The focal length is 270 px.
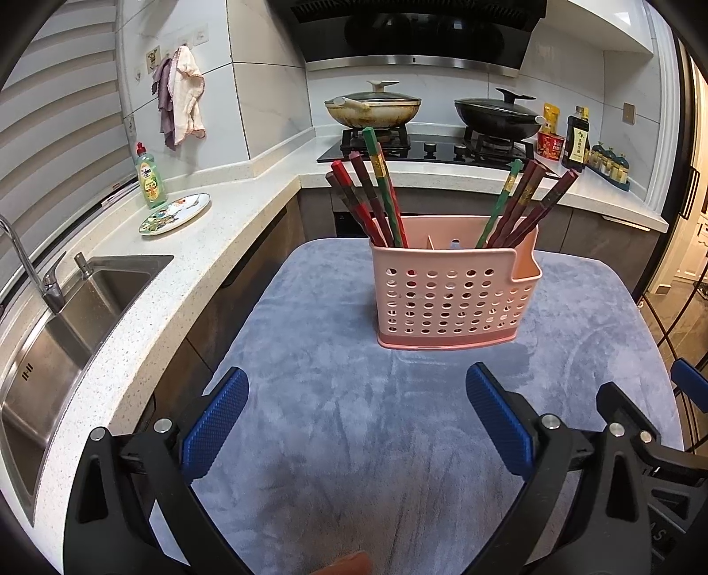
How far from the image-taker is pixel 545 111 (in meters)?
0.785

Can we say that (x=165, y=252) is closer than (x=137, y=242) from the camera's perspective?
Yes

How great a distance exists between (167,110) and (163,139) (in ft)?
0.495

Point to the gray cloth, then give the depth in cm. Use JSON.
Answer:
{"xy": [354, 442], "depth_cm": 23.8}

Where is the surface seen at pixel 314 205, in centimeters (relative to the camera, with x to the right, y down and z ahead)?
(-11.3, -22.6, 73.3)

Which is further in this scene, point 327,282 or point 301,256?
point 301,256

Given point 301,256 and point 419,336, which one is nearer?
point 419,336

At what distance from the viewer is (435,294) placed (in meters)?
0.259

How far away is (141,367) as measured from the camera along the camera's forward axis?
0.239 meters

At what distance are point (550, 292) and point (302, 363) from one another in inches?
15.30

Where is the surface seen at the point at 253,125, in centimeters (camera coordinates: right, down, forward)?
(-29.0, -46.2, 64.1)

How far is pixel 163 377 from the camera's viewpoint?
11.18 inches

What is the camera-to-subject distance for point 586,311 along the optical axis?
12.32 inches

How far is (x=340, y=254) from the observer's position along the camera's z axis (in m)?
0.486

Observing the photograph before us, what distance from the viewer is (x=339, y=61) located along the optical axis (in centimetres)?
82.1

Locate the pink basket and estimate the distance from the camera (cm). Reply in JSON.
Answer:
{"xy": [451, 301], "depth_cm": 26.2}

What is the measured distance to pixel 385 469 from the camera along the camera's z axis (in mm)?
214

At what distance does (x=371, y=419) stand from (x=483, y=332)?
0.163 metres

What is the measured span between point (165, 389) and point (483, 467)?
0.394 metres
